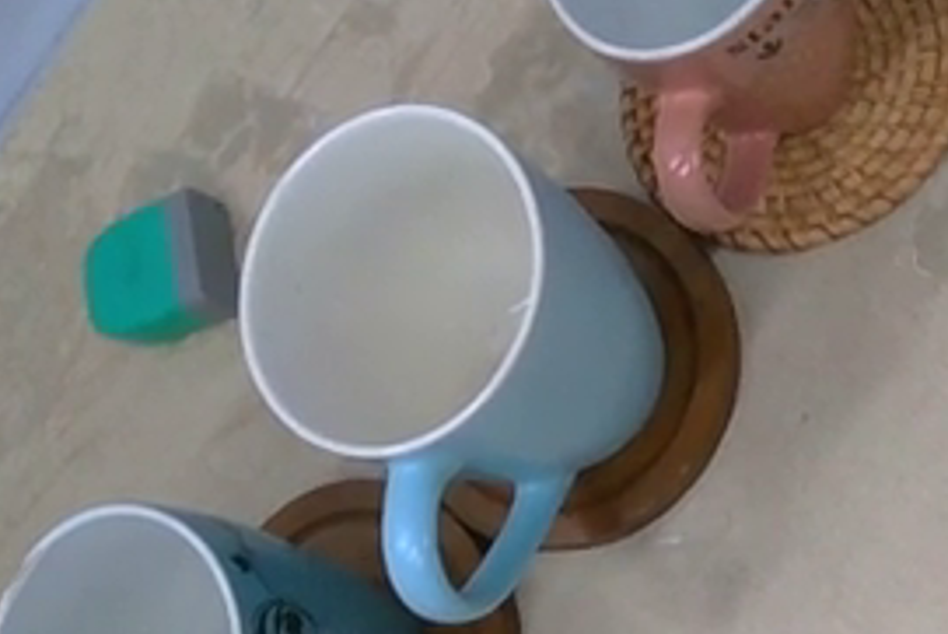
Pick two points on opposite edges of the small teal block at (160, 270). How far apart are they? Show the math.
Actual span: about 4.7 cm
Edges: (160, 201), (160, 341)
Apparent span = 341 - 201 = 140 px
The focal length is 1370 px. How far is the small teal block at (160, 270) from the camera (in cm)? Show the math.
Depth = focal length * actual span / apparent span = 1370 * 4.7 / 140 = 46.0 cm
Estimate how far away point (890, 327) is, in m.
0.380
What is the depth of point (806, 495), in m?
0.383
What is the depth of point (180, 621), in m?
0.386
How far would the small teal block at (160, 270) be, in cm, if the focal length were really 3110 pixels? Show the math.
Depth = focal length * actual span / apparent span = 3110 * 4.7 / 140 = 104.4 cm
